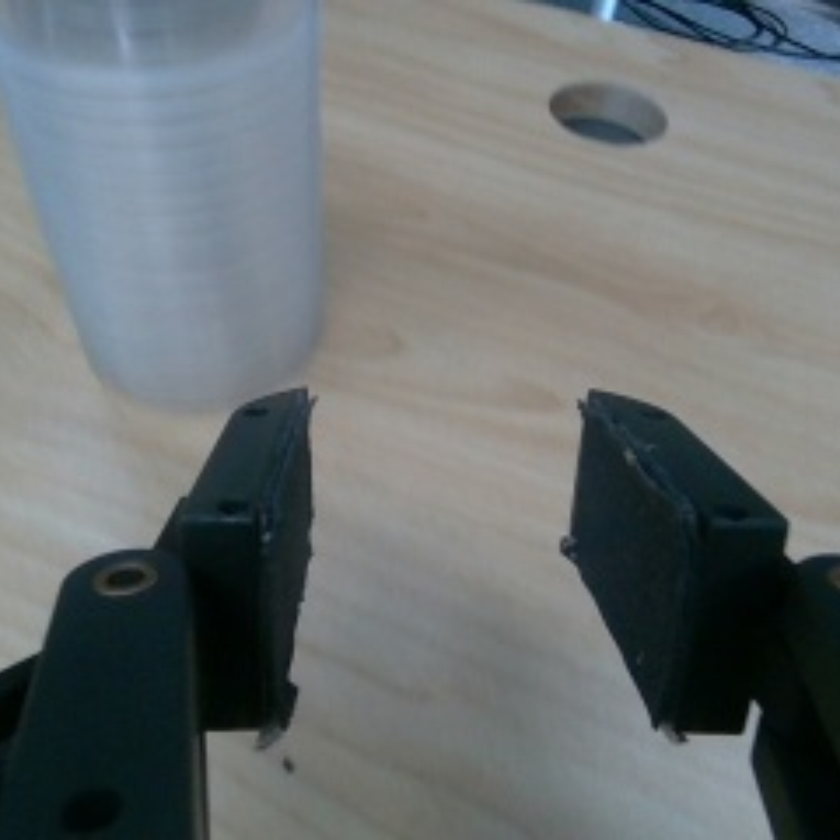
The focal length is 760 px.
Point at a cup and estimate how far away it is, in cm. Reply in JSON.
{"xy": [155, 92], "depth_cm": 14.3}
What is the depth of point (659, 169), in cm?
29.6
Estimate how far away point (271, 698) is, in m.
0.080
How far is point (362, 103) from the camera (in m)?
0.316
